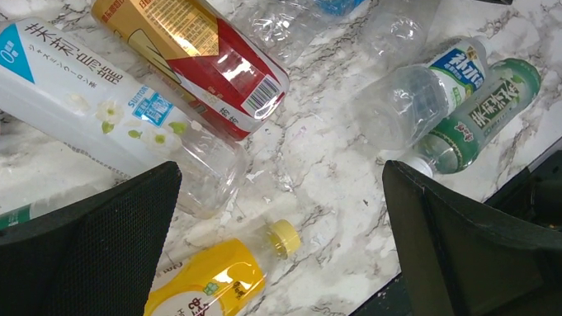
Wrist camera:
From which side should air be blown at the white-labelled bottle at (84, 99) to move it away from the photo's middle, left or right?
right
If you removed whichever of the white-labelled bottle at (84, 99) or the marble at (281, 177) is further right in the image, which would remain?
the white-labelled bottle
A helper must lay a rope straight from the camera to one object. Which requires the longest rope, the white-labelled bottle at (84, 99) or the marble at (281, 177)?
the marble
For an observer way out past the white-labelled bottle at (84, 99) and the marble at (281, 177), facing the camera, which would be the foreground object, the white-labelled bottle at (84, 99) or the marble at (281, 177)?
the marble
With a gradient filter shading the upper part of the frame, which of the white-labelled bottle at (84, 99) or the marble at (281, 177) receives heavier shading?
the white-labelled bottle
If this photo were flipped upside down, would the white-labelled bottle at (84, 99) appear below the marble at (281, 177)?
yes
